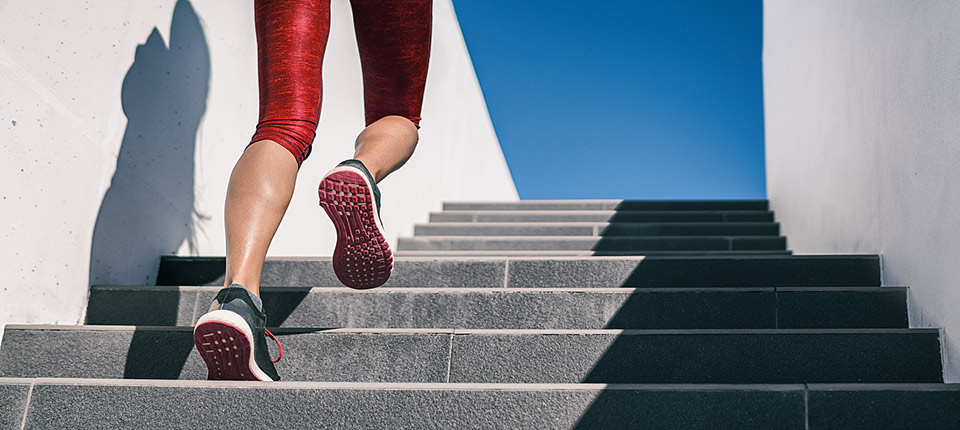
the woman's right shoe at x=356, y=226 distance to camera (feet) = 7.0
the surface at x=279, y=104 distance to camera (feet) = 7.0
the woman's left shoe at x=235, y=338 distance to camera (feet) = 6.2
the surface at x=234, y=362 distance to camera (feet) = 6.4
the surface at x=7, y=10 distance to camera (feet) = 7.9
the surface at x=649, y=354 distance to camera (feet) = 7.6
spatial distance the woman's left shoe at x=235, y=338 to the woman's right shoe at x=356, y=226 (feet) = 1.2
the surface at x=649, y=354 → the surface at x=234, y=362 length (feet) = 2.8
